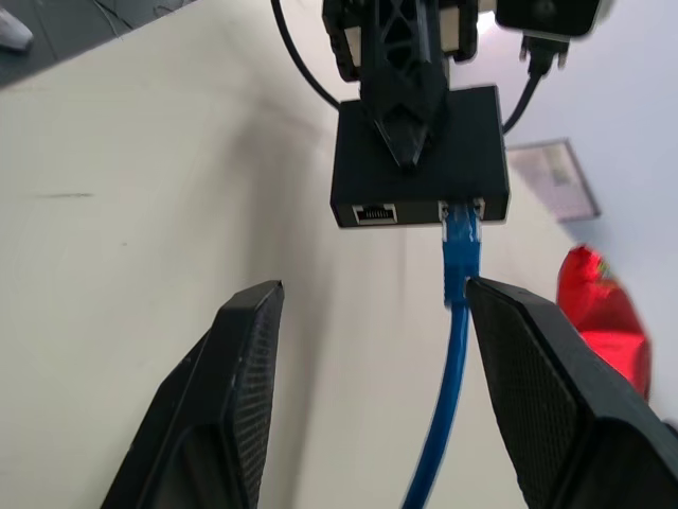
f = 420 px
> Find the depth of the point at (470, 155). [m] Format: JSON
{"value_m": 0.135}
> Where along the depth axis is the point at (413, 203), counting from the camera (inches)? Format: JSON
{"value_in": 5.4}
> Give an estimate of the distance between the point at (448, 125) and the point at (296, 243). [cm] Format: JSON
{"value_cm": 12.3}
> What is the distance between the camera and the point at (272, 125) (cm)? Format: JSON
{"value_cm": 28.0}
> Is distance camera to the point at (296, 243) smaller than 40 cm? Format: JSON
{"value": true}
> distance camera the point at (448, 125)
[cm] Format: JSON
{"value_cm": 14.1}
